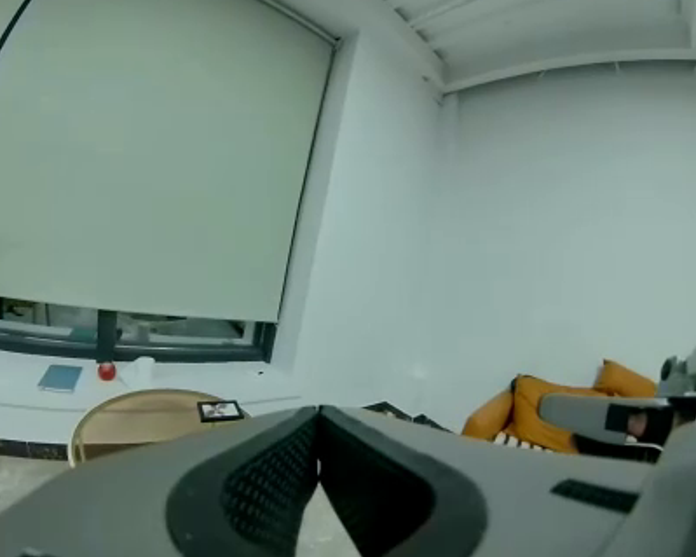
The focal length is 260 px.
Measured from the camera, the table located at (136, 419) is 0.7m away.
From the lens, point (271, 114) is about 1.3m away.
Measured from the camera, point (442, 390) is 1.8m away.
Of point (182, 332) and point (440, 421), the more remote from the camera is point (440, 421).
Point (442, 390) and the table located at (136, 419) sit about 1.9m from each other.
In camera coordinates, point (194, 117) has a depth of 1.0m.
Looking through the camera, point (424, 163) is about 1.9m away.
